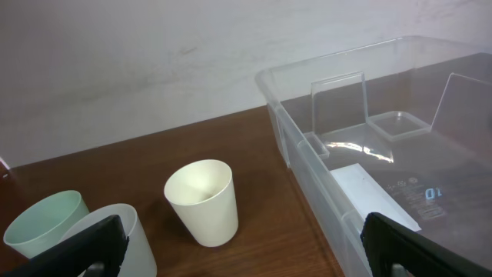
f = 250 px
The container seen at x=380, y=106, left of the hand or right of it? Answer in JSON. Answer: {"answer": "right"}
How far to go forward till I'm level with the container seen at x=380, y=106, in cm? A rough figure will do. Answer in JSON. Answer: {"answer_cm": 37}
